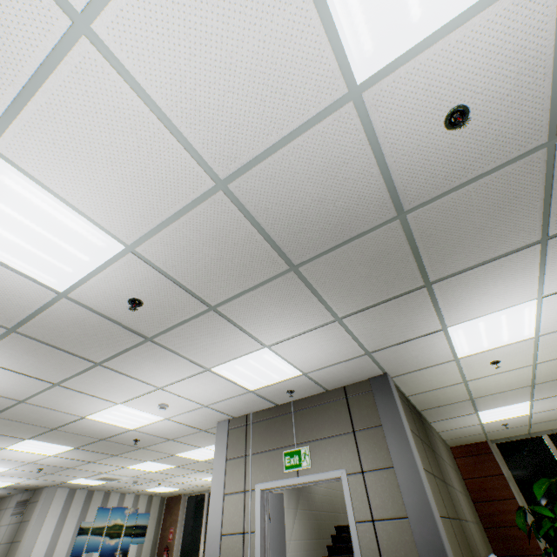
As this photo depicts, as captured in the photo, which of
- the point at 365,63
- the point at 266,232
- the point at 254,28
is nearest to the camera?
the point at 254,28

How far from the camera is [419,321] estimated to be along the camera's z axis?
3.33 metres

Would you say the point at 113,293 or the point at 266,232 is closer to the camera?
the point at 266,232

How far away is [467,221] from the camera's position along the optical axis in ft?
7.52

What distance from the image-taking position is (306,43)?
4.67ft

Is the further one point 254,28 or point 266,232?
point 266,232

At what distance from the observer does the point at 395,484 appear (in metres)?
3.51

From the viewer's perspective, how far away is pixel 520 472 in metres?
7.28

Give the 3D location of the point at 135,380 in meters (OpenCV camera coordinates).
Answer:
(-2.09, 1.50, 4.07)

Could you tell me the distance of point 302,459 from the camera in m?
4.26

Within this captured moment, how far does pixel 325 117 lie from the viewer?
1689mm

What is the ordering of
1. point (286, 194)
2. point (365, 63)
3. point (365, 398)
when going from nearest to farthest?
point (365, 63) → point (286, 194) → point (365, 398)

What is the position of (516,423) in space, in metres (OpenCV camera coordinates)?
(5.75, 3.50, 6.73)

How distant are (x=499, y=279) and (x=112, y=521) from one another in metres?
14.6

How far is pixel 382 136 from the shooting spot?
5.82 feet

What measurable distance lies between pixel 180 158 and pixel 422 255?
7.09ft

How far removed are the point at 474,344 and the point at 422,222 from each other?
8.28 ft

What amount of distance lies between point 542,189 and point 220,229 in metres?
2.48

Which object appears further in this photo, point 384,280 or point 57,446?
point 57,446

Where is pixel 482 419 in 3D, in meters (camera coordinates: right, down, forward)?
(4.67, 3.24, 6.38)

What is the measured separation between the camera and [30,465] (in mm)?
7281

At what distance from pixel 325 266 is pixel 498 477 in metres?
8.91

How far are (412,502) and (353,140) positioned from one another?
4003 millimetres
